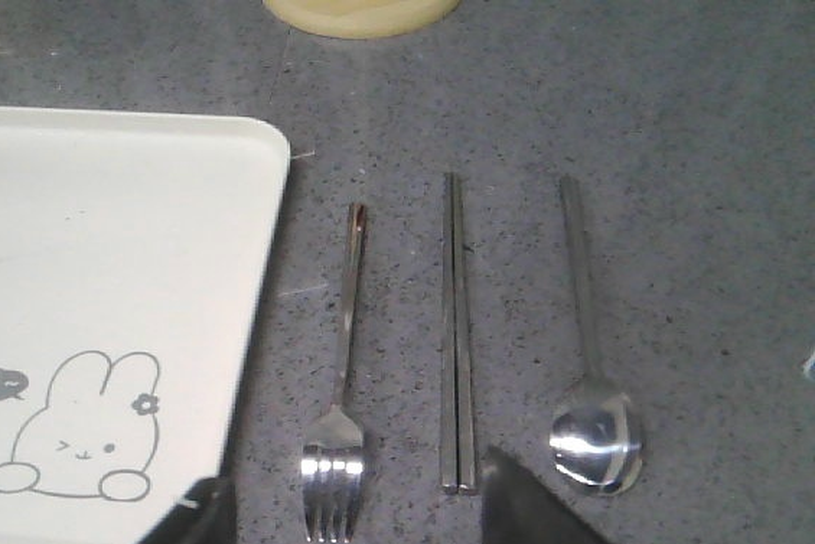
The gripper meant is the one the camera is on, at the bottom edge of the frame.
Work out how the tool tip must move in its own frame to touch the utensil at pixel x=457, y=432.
right: 4.1 cm, down: 7.3 cm, forward: 16.5 cm
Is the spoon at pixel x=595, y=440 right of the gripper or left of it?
right
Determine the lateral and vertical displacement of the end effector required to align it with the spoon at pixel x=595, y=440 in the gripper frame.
right: 9.6 cm, down: 7.4 cm
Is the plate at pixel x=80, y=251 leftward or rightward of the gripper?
left
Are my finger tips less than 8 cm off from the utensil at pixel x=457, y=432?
no
